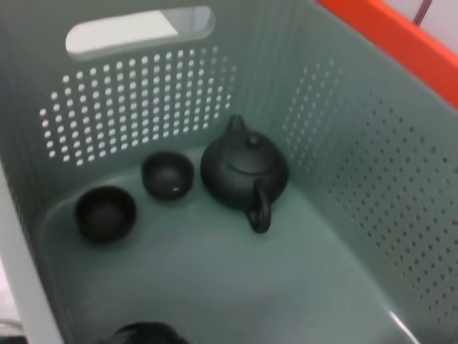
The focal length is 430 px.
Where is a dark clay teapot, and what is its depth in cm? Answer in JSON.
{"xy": [244, 168], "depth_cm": 38.8}
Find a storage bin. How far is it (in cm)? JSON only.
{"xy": [353, 265], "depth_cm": 39.4}
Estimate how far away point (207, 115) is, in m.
0.421
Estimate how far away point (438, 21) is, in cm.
29.0
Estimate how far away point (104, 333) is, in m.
0.321
